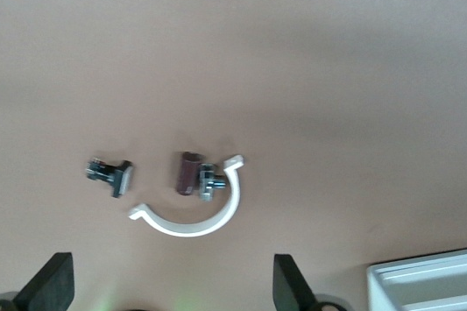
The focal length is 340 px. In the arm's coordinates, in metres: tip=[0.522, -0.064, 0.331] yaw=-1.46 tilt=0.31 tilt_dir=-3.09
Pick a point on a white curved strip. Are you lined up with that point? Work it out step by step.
White curved strip: pixel (214, 223)
Spot straight below the gripper: (190, 97)
Offset right in the picture ≈ 0.033 m
Offset up in the picture ≈ -0.206 m
Picture right, in the arm's axes = (cos(yaw), sin(yaw)) = (cos(-1.46), sin(-1.46)) = (0.111, -0.994)
Picture up, in the arm's axes = (-sin(yaw), cos(yaw)) = (0.994, 0.111)
Move = offset right * picture right + offset up * picture up = 0.033 * (0.111, -0.994) + (-0.206) * (0.994, 0.111) = (-0.201, -0.056) m
Target = tip + move = (0.522, -0.064) + (-0.201, -0.056) = (0.321, -0.120) m
Distance to move = sqrt((-0.201)^2 + (-0.056)^2) = 0.209 m
Lined up (within 0.02 m)? 0.209 >= 0.02, so no
